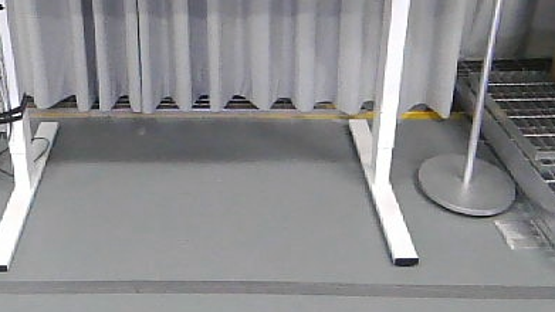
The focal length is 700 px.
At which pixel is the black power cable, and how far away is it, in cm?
(13, 108), 195.4 cm
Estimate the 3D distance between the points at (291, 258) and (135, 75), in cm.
86.5
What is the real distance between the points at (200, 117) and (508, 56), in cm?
120.1
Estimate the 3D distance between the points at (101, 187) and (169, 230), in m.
0.296
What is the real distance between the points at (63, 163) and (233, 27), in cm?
71.8
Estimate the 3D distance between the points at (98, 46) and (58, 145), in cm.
35.5
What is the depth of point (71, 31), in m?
2.366
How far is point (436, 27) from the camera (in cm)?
235.3
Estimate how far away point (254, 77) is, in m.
2.428
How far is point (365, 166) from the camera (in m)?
2.161
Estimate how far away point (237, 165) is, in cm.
219.2
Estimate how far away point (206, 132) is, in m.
2.408
